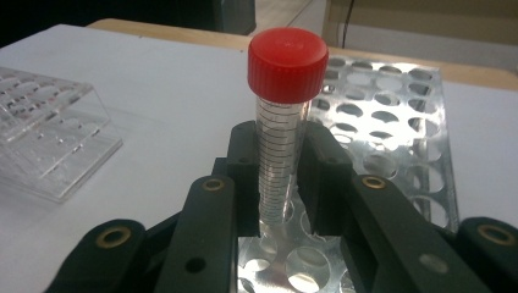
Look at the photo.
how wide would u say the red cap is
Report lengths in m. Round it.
0.02 m
